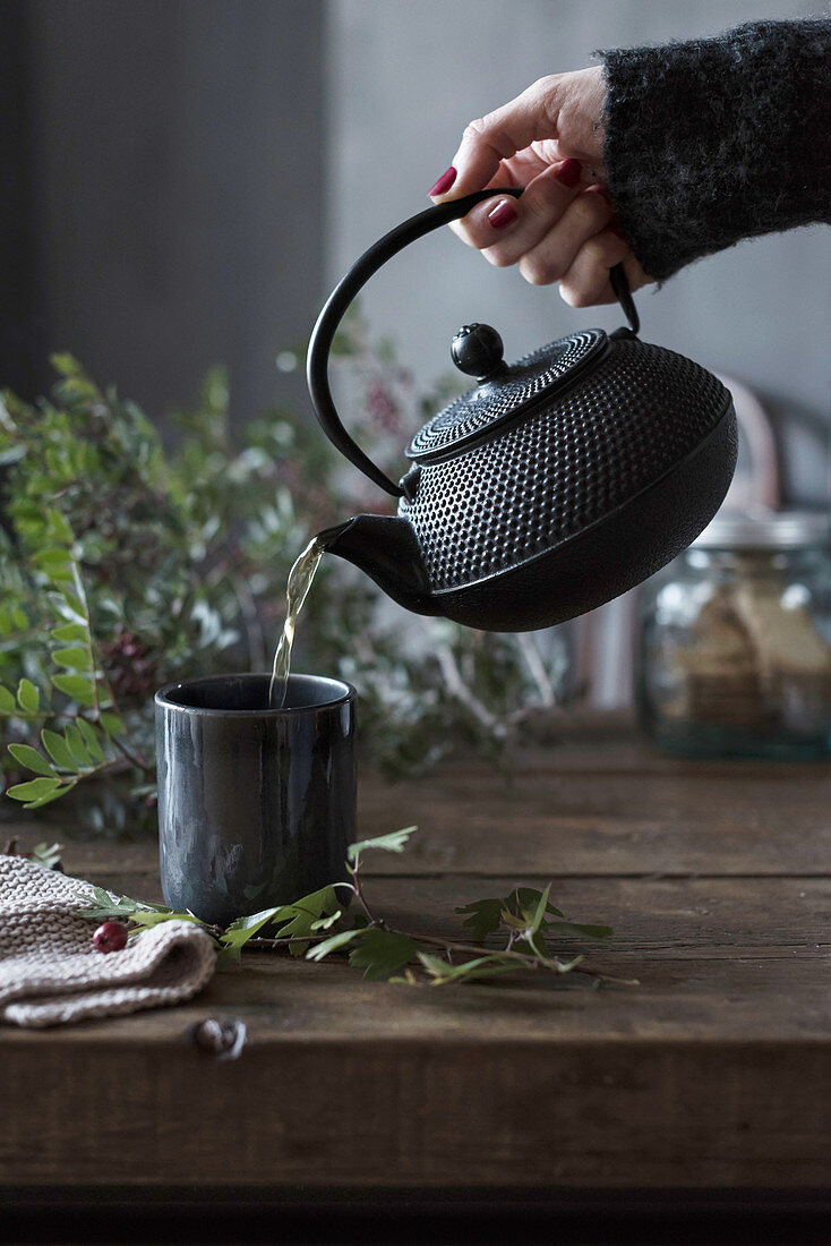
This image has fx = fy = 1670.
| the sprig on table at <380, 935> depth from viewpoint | 631 millimeters |
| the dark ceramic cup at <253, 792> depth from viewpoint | 645 millimeters |
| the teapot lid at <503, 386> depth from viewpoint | 667 millimeters |
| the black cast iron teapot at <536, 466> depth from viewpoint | 632 millimeters |
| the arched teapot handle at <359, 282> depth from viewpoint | 655 millimeters |
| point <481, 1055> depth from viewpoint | 575 millimeters |
